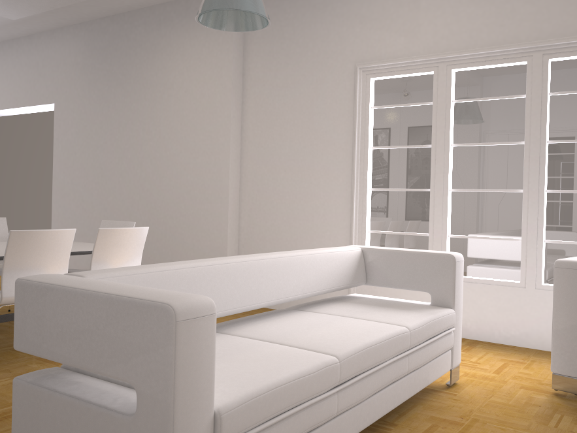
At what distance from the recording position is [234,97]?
637cm

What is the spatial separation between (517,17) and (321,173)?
227 cm

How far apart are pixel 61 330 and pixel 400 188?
13.3 ft

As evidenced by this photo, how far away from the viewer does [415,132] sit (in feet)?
17.6

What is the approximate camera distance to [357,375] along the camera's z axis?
2.56 meters

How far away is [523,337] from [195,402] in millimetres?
3859

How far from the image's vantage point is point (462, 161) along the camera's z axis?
5138mm

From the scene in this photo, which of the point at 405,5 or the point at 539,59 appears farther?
the point at 405,5

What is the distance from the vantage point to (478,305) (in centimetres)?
502

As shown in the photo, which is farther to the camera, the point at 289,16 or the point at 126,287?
the point at 289,16

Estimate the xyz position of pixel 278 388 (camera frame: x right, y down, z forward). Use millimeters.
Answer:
(-34, 598, 2024)

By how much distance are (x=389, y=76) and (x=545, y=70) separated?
1384 millimetres

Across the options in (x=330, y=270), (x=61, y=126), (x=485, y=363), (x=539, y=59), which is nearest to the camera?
(x=330, y=270)

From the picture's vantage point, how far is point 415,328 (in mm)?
3073

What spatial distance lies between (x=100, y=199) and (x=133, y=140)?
37.8 inches

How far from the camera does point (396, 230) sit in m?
5.49

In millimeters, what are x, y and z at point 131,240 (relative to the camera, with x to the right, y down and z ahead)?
(-1193, 178, 4392)

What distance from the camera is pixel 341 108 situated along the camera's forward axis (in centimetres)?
576

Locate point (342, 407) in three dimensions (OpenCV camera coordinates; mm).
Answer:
(224, 799, 2428)

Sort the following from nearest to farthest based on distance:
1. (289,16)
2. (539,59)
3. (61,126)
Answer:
(539,59) < (289,16) < (61,126)

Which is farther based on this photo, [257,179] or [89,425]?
[257,179]

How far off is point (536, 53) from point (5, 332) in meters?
4.96

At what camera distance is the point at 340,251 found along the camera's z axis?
374 centimetres
